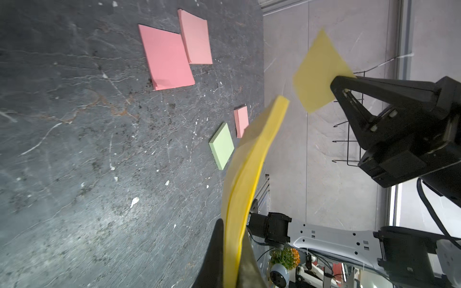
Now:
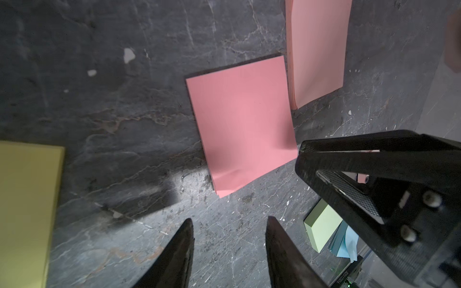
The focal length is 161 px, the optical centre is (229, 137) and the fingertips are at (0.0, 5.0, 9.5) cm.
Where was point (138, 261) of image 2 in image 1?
[113, 113]
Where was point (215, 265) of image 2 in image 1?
[157, 144]
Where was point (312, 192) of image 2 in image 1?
[210, 124]
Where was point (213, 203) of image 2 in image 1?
[154, 97]
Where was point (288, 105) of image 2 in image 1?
[187, 58]
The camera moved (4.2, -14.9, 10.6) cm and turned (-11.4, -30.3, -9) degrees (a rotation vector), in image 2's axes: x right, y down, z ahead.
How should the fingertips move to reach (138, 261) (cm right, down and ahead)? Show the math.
Match in image 1: (113, 113)
Lens distortion: small
Without the rotation = (113, 113) rotated by (11.4, 30.3, 9) degrees = (217, 77)
Shift in y = 77 - 261 = -184 px
Pixels from centre = 77 - 137 = -60 px
Depth = (focal length * move down - pixels from centre * move ahead) / shift = (161 * (-14.9) - (-60) * 10.6) / (-184) = (-2398.9 - (-636)) / (-184) = -1762.9 / (-184) = 9.6 cm
Right of the camera ~ -5.4 cm
Down from the camera ~ 6.9 cm
Offset = (right, down, depth) - fingertips = (-5.4, 6.9, 9.6) - (0.0, 5.0, 9.5) = (-5.4, 1.9, 0.1) cm
If I closed now, would that point be between the fingertips? no
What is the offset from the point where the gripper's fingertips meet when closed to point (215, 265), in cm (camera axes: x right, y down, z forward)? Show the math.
Match in image 1: (157, 144)
Lens distortion: small
Without the rotation = (157, 144) rotated by (11.4, 30.3, 9) degrees = (248, 108)
Shift in y = 108 - 265 = -157 px
Pixels from centre = 108 - 137 = -29 px
Depth = (focal length * move down - pixels from centre * move ahead) / shift = (161 * (-14.9) - (-29) * 10.6) / (-157) = (-2398.9 - (-307.4)) / (-157) = -2091.5 / (-157) = 13.3 cm
Right of the camera ~ -1.2 cm
Down from the camera ~ 9.9 cm
Offset = (right, down, depth) - fingertips = (-1.2, 9.9, 13.3) - (0.0, 5.0, 9.5) = (-1.2, 4.9, 3.8) cm
If I closed now, would that point be between the fingertips? no
